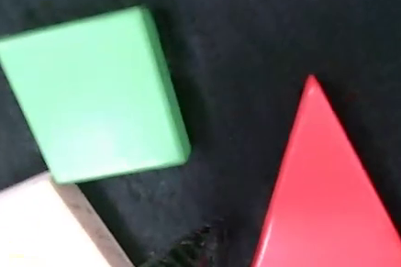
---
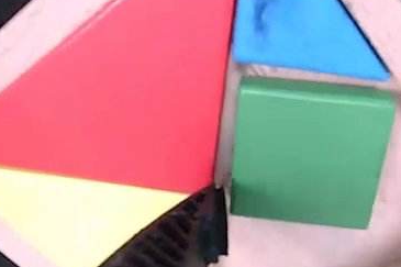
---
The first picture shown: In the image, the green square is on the left.
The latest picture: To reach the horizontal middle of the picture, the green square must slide left.
